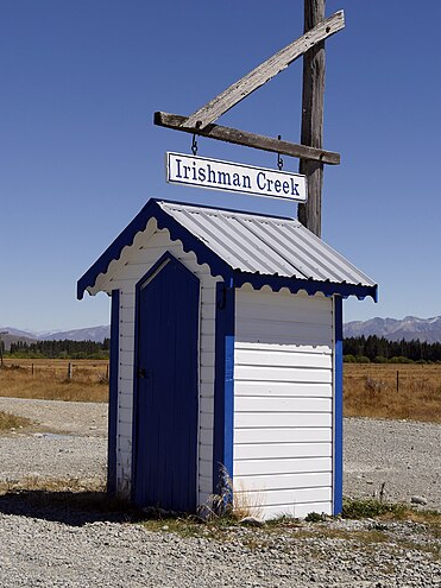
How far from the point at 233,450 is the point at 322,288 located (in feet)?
6.61

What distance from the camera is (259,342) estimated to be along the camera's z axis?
34.1 feet

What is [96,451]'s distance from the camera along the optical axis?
62.4 feet

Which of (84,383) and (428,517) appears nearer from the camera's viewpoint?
(428,517)

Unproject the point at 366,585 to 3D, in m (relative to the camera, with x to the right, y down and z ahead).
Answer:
(1.05, 2.09, 7.27)

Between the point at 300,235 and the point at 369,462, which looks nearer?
the point at 300,235

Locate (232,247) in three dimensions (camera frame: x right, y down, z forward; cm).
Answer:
(12, -48, 1054)

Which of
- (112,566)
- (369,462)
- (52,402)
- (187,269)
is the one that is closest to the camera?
(112,566)

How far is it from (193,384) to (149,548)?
218cm

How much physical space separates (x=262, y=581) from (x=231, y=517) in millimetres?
2524

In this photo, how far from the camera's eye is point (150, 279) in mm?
11143

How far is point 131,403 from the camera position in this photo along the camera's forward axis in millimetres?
11197

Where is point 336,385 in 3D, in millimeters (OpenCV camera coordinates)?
(1272, 999, 11036)

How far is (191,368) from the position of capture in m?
10.4

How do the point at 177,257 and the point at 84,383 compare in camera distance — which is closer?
the point at 177,257

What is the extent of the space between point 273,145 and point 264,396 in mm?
3185

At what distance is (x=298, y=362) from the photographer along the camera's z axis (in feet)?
35.1

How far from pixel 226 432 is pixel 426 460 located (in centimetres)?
928

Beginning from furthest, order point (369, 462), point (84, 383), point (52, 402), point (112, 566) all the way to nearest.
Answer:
point (84, 383) > point (52, 402) > point (369, 462) > point (112, 566)

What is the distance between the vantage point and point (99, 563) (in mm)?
7929

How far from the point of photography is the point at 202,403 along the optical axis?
10.3 m

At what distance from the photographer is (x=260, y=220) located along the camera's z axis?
472 inches

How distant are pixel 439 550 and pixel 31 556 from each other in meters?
3.41
